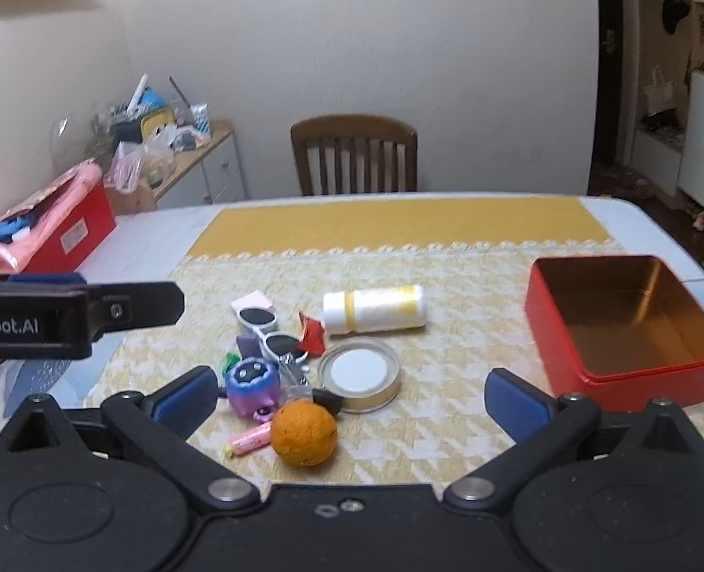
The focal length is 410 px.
1. Estimate the real-world distance between the spot at pixel [389, 410] and the spot at pixel [512, 97]. Answer in mm.
1224
2. Can you tell me whether the spot at pixel [389, 410] or the spot at pixel [665, 68] is closer to the camera?
spot at pixel [389, 410]
3. Need depth of the spot at pixel [512, 97] from the camera. Answer in mm.
1197
